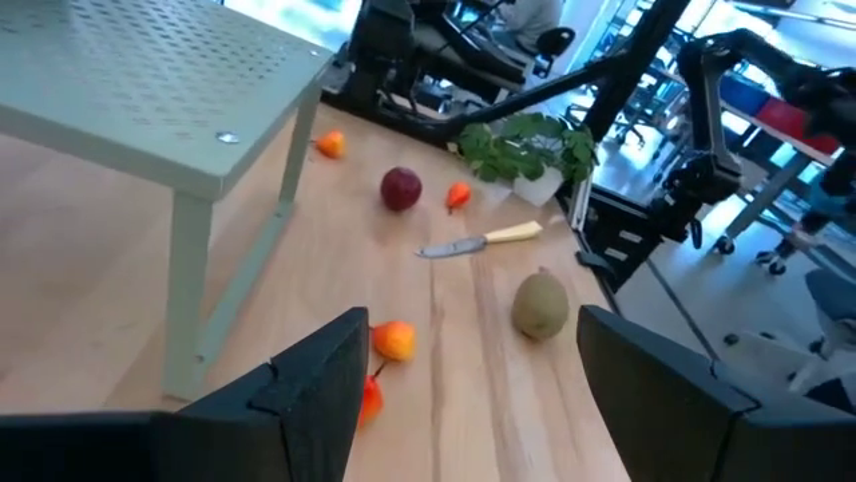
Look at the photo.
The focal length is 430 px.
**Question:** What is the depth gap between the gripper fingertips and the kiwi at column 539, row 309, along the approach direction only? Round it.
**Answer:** About 25cm

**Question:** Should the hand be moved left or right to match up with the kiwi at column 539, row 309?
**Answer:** Right

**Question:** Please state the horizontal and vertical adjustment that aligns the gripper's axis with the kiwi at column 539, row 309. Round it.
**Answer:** Right by 9cm, then down by 13cm

